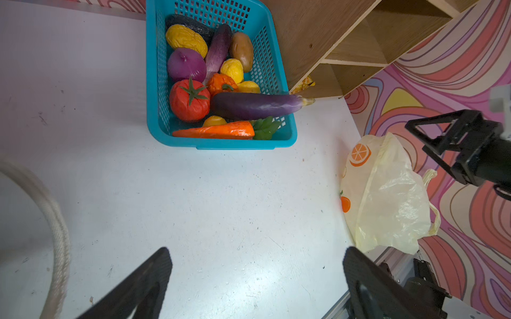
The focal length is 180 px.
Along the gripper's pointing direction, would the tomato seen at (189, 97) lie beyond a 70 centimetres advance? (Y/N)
N
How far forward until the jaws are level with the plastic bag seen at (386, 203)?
25.7 centimetres
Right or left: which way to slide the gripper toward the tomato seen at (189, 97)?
left
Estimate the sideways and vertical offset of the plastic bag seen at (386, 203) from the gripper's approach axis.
right: 30.0 centimetres, then down: 18.6 centimetres
